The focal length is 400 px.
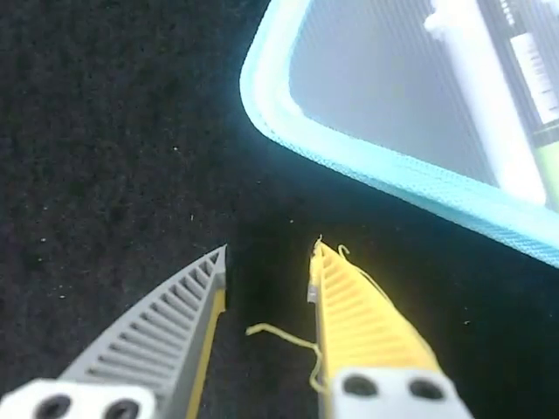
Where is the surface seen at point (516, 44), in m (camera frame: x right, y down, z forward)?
(0.095, -0.062, 0.153)

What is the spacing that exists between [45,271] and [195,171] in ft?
0.20

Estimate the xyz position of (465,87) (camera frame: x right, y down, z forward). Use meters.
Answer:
(0.074, -0.044, 0.150)

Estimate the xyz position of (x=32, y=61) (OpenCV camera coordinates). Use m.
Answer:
(-0.089, -0.054, 0.150)

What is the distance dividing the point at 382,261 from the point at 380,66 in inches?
2.87

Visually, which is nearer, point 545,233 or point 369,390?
point 369,390

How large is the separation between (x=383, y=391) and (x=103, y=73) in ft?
0.46

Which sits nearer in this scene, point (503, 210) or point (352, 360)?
point (352, 360)

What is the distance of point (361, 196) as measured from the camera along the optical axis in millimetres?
146

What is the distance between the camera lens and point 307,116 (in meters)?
0.15

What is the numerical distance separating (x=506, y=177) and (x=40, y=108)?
6.86 inches

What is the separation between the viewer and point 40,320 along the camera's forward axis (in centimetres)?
13.5

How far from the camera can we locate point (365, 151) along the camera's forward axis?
13.2cm

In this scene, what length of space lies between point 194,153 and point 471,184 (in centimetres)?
9.5

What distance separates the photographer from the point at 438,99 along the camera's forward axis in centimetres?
15.0

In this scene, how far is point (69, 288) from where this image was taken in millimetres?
137

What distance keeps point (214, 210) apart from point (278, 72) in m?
0.06

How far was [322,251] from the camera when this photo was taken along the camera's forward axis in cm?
12.8

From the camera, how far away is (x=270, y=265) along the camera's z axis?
5.59 inches

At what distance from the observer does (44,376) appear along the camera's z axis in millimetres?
132
